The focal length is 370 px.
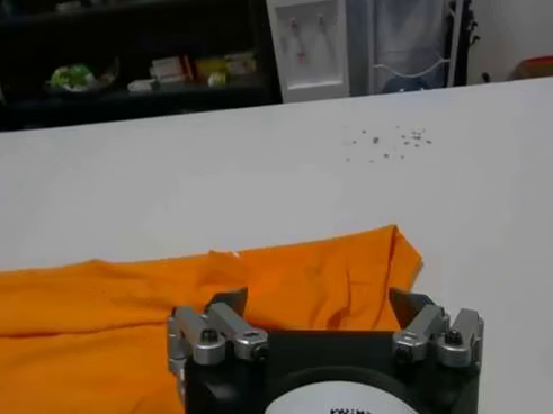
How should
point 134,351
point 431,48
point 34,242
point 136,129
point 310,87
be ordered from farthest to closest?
point 431,48, point 310,87, point 136,129, point 34,242, point 134,351

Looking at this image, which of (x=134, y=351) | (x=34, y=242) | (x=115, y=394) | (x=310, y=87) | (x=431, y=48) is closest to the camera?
(x=115, y=394)

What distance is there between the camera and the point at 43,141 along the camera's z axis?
27.29 inches

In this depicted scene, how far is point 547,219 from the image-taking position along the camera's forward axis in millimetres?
334

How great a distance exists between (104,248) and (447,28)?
5.854ft

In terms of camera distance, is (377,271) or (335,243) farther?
(335,243)

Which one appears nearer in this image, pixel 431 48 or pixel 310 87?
pixel 310 87

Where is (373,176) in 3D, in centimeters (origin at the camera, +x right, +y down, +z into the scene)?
(11.7, -3.7, 43.7)

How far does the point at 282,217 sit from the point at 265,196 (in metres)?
0.05

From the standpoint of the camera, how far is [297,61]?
1.54 m

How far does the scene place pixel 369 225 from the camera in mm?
373

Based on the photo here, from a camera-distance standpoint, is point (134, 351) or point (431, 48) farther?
point (431, 48)

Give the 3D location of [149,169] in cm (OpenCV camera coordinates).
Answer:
(-18.2, -5.4, 54.4)

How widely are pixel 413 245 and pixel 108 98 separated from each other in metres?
1.86

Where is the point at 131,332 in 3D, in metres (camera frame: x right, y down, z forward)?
(-0.122, 0.106, 0.318)

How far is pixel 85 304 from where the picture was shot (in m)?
0.35

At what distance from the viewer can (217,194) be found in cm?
46.5

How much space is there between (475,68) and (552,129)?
158.8 cm

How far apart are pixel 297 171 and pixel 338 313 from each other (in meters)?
0.22

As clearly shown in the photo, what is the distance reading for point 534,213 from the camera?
34.4cm

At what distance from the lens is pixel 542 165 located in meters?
0.40

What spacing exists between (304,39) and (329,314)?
4.641 ft

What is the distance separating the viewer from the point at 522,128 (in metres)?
0.46
